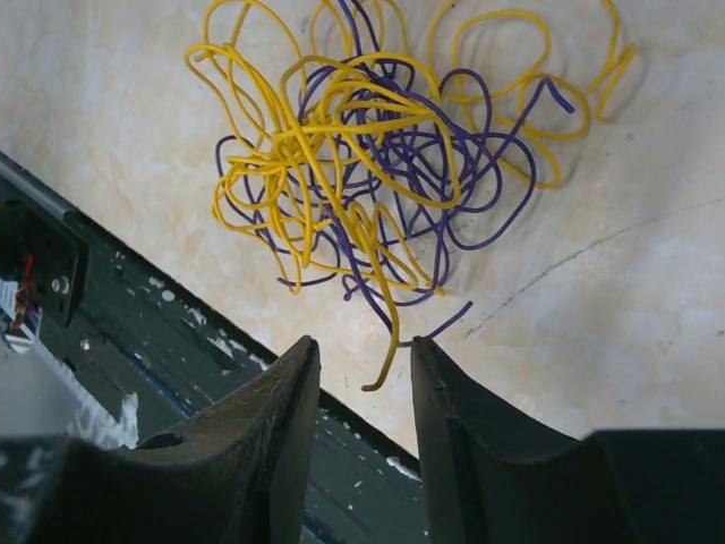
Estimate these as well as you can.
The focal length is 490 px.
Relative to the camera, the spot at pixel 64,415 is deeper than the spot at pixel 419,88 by 19.2 centimetres.
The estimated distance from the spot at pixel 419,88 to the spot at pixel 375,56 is 2.3 centimetres.
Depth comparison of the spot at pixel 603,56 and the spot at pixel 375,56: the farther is the spot at pixel 375,56.
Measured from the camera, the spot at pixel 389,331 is 22.6 centimetres away.
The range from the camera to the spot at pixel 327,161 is 22.8 centimetres.
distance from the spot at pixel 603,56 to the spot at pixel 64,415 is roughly 44.6 centimetres
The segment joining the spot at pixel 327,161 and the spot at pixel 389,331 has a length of 8.3 centimetres.
